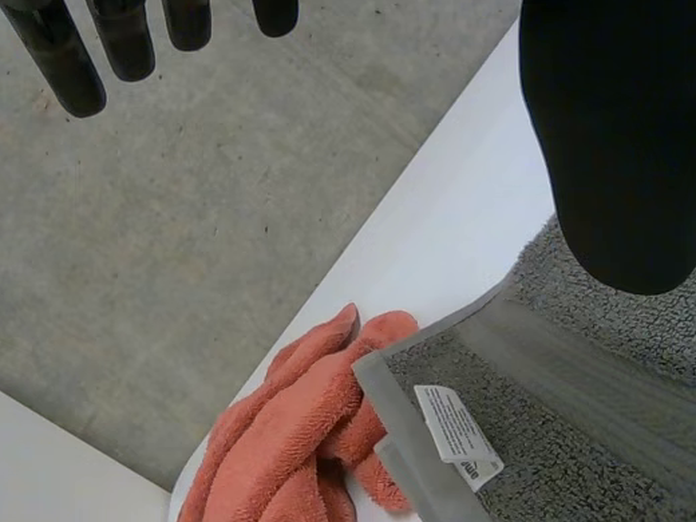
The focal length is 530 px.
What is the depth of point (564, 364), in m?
0.241
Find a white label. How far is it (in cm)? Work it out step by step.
Location: (457, 435)
Edge pixels: (422, 386), (487, 483)
Span in the image = √((487 - 422)² + (483 - 386)²) = 117 px
Physical span ≈ 5.5 cm
Depth = focal length × physical span / span in the image = 530 × 5.5 / 117 = 24.9 cm
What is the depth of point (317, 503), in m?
0.277
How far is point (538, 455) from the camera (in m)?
0.222
